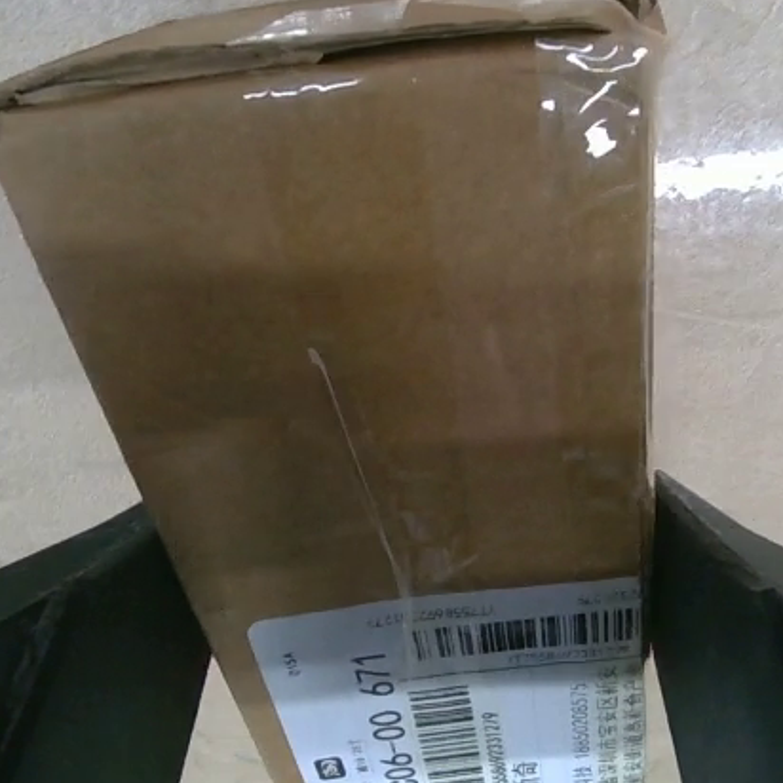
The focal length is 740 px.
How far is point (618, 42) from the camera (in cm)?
7.6
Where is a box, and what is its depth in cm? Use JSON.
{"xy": [339, 229], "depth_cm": 8.5}
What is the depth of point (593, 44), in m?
0.076
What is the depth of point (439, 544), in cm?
10.8
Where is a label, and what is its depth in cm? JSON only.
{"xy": [483, 700], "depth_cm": 12.5}
